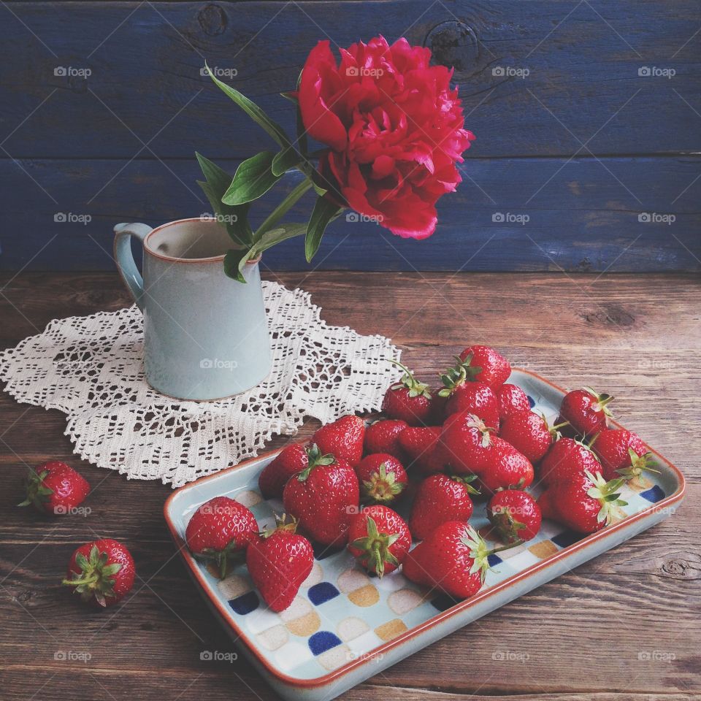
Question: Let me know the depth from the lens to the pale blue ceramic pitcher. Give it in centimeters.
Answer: 71.0 cm.

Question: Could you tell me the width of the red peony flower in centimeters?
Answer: 10.6 cm.

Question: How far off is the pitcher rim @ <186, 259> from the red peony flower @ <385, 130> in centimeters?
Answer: 15.1 cm.

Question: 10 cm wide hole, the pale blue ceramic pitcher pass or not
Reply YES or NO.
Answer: YES.

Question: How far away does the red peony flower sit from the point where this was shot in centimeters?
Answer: 61.4 cm.

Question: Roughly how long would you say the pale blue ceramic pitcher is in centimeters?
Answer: 11.3 cm.

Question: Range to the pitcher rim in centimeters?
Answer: 69.3 cm.

